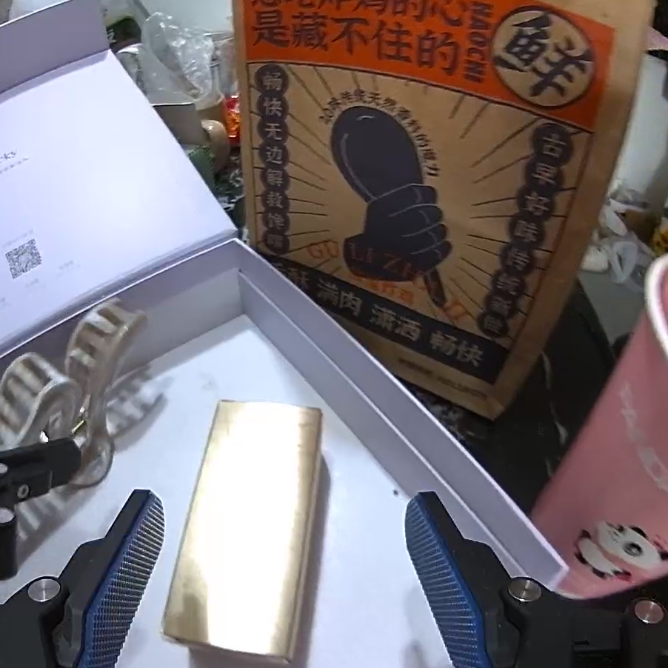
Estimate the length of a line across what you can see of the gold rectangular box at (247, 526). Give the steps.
Actual size ≈ 4.5 cm
Endpoints: (187, 516), (310, 537)
Size in the image = √((310 − 187)² + (537 − 516)²) = 125 px
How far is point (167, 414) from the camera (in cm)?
23.5
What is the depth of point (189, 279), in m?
0.238
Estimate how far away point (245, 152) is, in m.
0.195
